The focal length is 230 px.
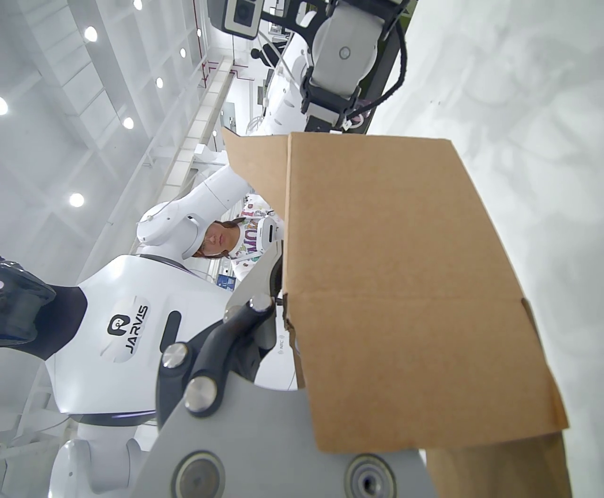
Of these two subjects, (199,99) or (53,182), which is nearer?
(53,182)

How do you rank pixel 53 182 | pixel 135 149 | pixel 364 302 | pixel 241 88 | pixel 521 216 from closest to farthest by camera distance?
pixel 364 302 < pixel 521 216 < pixel 53 182 < pixel 135 149 < pixel 241 88

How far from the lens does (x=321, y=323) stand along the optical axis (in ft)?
0.201

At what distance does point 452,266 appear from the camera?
0.234 ft

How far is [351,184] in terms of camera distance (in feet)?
0.292

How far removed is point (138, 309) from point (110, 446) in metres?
0.234

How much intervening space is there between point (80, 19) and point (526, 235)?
20.785ft

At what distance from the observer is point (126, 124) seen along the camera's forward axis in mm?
4649

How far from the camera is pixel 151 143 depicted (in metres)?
5.374

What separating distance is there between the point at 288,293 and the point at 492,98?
31.9 centimetres

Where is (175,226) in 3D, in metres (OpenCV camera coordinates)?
(-0.277, -0.024, 0.512)

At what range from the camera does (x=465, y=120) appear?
0.884ft

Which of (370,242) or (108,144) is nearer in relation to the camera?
(370,242)

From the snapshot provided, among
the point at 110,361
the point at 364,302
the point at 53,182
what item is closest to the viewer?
the point at 364,302

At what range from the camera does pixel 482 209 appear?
0.085 meters

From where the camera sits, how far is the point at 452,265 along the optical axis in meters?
0.072

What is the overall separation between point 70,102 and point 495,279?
576.9 centimetres

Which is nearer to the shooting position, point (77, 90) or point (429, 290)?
point (429, 290)

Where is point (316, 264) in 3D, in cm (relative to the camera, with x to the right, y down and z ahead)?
(0.6, 0.9, 7.1)

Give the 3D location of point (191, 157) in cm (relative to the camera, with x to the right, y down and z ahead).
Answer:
(-279.4, -209.7, 590.9)

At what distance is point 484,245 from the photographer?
0.076 metres

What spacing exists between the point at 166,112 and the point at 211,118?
1.125 metres

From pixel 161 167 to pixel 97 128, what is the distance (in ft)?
5.189
